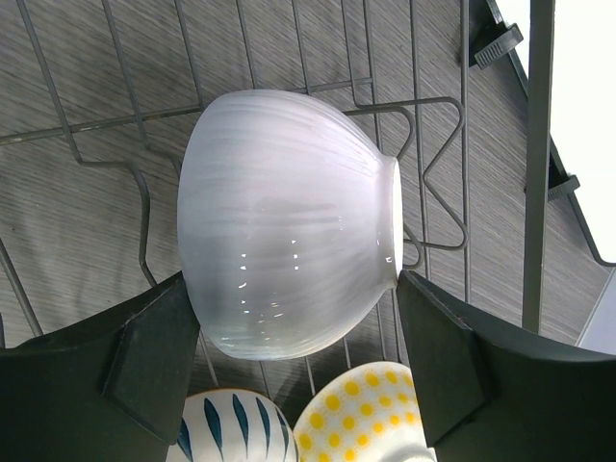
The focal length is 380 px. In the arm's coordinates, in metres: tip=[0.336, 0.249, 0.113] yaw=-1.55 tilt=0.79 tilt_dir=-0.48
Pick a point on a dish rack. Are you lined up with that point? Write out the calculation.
Dish rack: at (463, 144)
Going straight down, the gripper lands at: (302, 275)
Gap right in the picture ~ 0.183 m
Gap up in the picture ~ 0.055 m
Picture right, in the arm's axes = (cos(yaw), sin(yaw)) = (cos(-1.55), sin(-1.55)) = (0.021, -1.000)
Picture up, in the arm's axes = (-sin(yaw), cos(yaw)) = (1.000, 0.021)
Move = gap right * picture right + gap up * picture up = 0.183 * (0.021, -1.000) + 0.055 * (1.000, 0.021) = (0.059, -0.182) m
Target = tip + move = (0.336, 0.249) + (0.059, -0.182) = (0.395, 0.067) m
Length of the move = sqrt(0.059**2 + (-0.182)**2) = 0.191 m
Lined up (within 0.02 m)? 0.191 >= 0.02, so no
